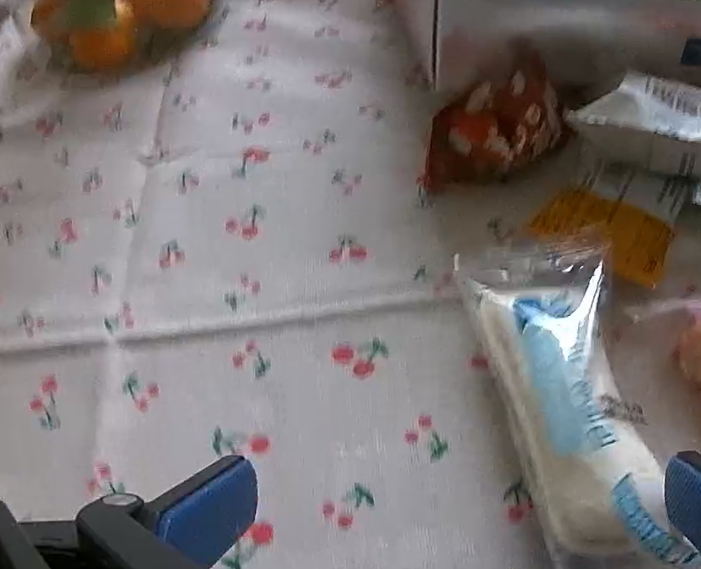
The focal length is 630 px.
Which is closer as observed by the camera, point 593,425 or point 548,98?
point 593,425

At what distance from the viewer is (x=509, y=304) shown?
175mm

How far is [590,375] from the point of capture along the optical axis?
15.5cm

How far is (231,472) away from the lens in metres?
0.127

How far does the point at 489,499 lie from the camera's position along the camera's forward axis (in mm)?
163

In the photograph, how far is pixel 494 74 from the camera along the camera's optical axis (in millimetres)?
236

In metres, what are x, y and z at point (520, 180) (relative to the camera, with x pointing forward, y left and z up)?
(0.240, -0.066, 0.042)

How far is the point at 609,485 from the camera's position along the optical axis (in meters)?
0.135

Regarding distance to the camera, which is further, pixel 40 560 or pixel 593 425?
pixel 593 425

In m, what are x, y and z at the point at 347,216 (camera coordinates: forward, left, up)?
(0.236, 0.001, 0.025)

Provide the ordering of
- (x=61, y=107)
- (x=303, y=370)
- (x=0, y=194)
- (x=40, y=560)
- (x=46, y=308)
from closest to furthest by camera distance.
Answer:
(x=40, y=560) < (x=303, y=370) < (x=46, y=308) < (x=0, y=194) < (x=61, y=107)

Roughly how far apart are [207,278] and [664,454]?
16.3 cm

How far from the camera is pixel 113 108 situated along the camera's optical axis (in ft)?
0.984

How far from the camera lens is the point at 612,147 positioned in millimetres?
204

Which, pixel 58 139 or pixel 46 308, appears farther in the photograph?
pixel 58 139

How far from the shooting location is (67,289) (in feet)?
0.747

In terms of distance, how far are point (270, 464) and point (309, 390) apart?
0.027m

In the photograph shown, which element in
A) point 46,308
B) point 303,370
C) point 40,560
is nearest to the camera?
point 40,560

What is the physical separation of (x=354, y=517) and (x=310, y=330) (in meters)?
0.065

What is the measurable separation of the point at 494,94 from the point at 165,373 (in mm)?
155

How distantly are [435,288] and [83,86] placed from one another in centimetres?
23.6

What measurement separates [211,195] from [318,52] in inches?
4.33

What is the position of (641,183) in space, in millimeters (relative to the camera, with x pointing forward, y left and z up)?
(213, -106, 39)
